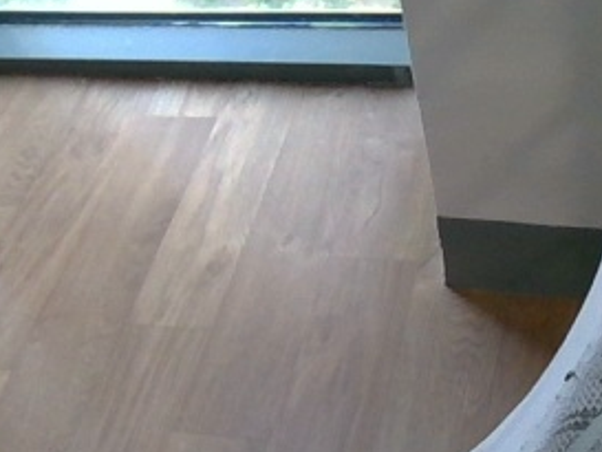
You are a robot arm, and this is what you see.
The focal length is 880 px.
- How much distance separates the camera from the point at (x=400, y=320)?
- About 0.92 m.
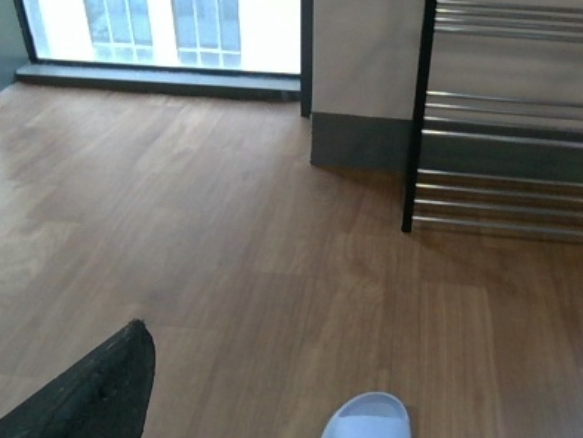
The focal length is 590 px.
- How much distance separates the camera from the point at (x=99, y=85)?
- About 1.68 m.
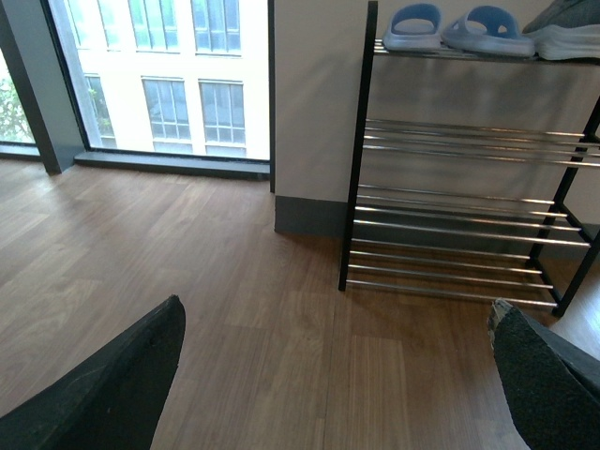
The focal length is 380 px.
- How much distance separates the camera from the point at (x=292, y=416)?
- About 0.60 m.
